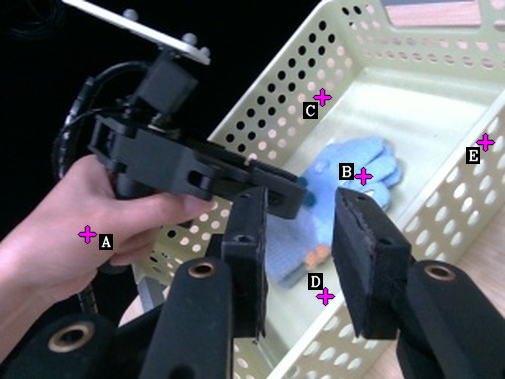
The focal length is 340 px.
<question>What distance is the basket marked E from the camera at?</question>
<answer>~158 mm</answer>
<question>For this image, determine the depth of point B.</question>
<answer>~259 mm</answer>
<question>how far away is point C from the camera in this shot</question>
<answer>~343 mm</answer>
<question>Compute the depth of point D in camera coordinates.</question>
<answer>~244 mm</answer>
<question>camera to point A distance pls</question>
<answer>~202 mm</answer>
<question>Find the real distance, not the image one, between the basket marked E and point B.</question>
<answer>~105 mm</answer>
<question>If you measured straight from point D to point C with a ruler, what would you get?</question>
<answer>~197 mm</answer>
